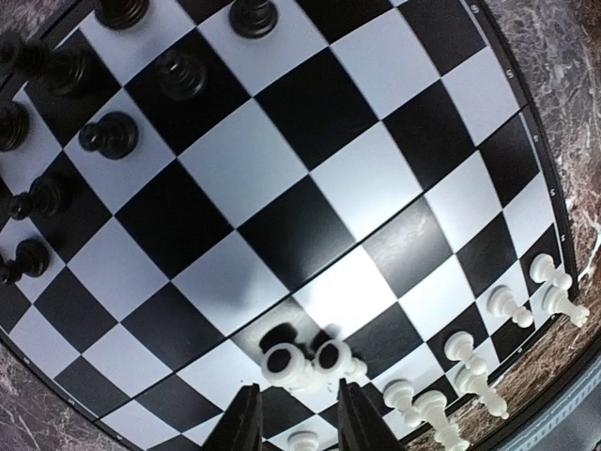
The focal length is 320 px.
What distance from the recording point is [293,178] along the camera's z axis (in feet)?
0.353

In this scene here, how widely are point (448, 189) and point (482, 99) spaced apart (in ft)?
0.134

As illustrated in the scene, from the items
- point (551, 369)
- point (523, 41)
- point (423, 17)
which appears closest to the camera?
point (423, 17)

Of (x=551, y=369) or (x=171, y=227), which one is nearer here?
(x=171, y=227)

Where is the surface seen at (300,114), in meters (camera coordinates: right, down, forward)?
(0.003, -0.037, 0.102)

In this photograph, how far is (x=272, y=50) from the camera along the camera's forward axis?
0.095 metres

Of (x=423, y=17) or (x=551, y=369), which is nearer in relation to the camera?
(x=423, y=17)

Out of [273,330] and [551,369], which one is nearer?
[273,330]

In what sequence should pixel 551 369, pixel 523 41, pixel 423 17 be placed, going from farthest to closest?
pixel 551 369 > pixel 523 41 > pixel 423 17

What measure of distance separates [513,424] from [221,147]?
331 millimetres

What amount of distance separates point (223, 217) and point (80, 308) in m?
0.074

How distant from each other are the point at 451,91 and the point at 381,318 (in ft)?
0.313

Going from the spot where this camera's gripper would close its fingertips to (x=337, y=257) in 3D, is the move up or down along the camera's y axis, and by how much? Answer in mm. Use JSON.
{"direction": "up", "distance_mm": 43}

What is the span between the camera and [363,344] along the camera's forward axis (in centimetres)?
13.1

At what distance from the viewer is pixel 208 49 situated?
0.091 m

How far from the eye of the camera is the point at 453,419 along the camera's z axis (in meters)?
0.188

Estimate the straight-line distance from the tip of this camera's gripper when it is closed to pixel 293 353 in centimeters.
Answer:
2.4

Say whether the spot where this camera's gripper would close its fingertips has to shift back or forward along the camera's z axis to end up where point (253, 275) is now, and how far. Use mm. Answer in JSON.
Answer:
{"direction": "forward", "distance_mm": 23}

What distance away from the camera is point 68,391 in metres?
0.122

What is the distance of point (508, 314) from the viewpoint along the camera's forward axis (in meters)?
0.127

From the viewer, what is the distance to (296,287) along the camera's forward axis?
11.9cm

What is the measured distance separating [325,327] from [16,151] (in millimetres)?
142

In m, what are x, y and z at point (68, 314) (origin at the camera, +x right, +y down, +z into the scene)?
(-0.095, 0.037, 0.110)

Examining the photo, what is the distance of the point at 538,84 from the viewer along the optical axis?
0.414 ft

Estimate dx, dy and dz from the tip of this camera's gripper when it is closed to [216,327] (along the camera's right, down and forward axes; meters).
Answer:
(-0.032, -0.015, 0.027)

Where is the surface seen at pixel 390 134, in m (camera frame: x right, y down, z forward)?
(0.035, -0.033, 0.108)

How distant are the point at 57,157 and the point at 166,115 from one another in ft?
0.148
